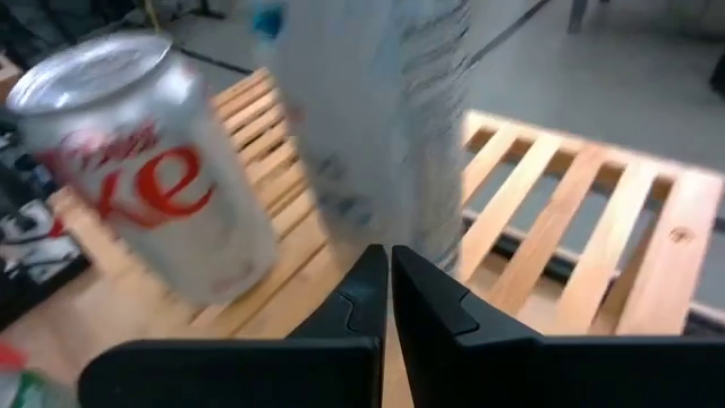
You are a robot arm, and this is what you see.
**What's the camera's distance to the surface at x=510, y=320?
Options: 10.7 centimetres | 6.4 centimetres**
6.4 centimetres

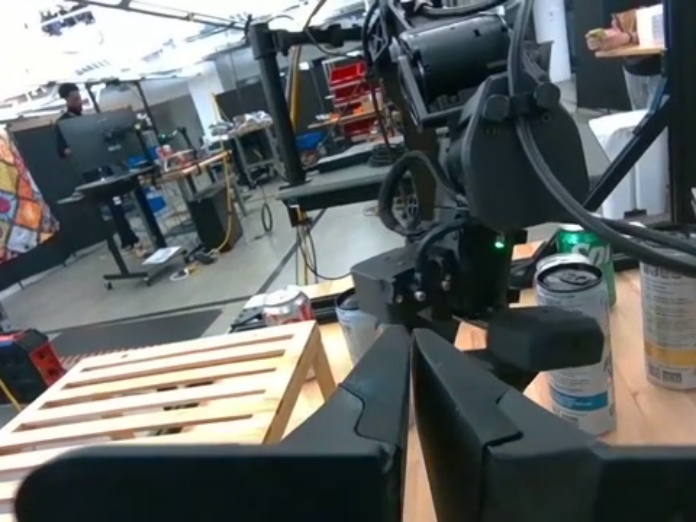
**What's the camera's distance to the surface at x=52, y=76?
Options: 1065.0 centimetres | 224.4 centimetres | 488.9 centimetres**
488.9 centimetres

